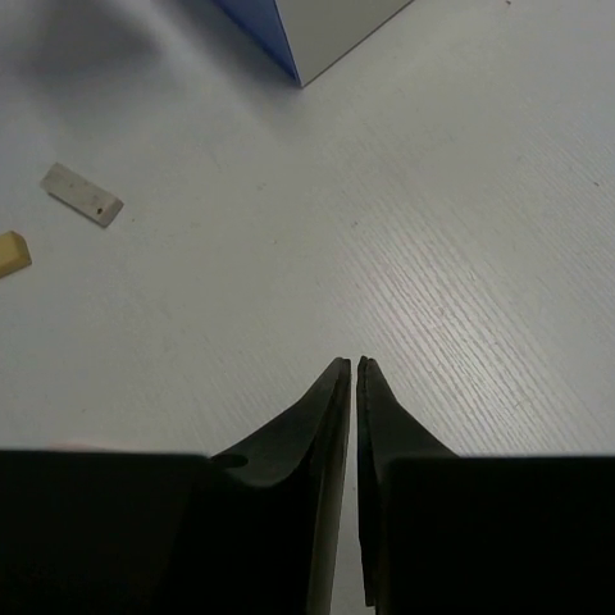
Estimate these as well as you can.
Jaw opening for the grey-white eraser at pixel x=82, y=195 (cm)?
2.2 cm
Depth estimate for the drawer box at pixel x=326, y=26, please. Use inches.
12.6 in
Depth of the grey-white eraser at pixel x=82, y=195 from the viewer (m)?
0.335 m
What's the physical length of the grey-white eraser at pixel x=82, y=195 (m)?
0.058 m
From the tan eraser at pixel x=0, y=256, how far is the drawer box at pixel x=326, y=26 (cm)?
26.1 cm
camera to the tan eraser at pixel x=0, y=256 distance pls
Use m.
0.326 m
